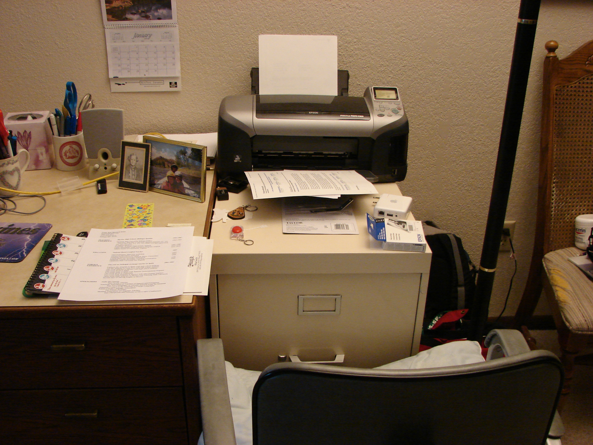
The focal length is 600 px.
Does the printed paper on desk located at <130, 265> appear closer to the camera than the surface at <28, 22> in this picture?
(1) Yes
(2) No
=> 1
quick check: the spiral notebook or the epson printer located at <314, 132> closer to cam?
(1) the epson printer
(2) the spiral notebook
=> 2
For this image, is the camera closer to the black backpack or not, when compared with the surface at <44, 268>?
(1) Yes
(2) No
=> 2
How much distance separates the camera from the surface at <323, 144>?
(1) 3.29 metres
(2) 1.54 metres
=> 2
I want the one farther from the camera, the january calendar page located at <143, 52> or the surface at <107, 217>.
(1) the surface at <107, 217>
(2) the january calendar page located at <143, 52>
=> 2
